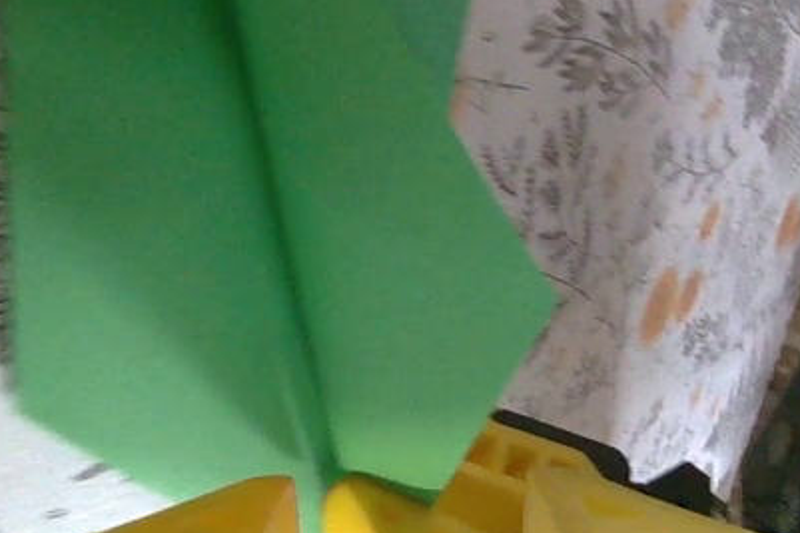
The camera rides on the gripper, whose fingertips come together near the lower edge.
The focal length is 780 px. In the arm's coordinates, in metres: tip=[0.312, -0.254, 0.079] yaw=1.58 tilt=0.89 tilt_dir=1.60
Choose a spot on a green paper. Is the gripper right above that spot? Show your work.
Green paper: at (274, 278)
Spot straight below the gripper: (122, 338)
Offset right in the image ≈ 0.031 m
Offset up in the image ≈ -0.001 m
Image right, in the arm's axes = (cos(yaw), sin(yaw)) = (cos(1.58), sin(1.58)) = (-0.009, 1.000)
Image up, in the arm's axes = (-sin(yaw), cos(yaw)) = (-1.000, -0.009)
Move = offset right · image right + offset up · image up = 0.031 · (-0.009, 1.000) + (-0.001) · (-1.000, -0.009) = (0.001, 0.031) m
Goal = tip + move = (0.312, -0.254) + (0.001, 0.031) = (0.313, -0.223) m
Distance to move = √(0.001² + 0.031²) = 0.031 m
Lined up (within 0.02 m)? 0.031 ≥ 0.02, so no
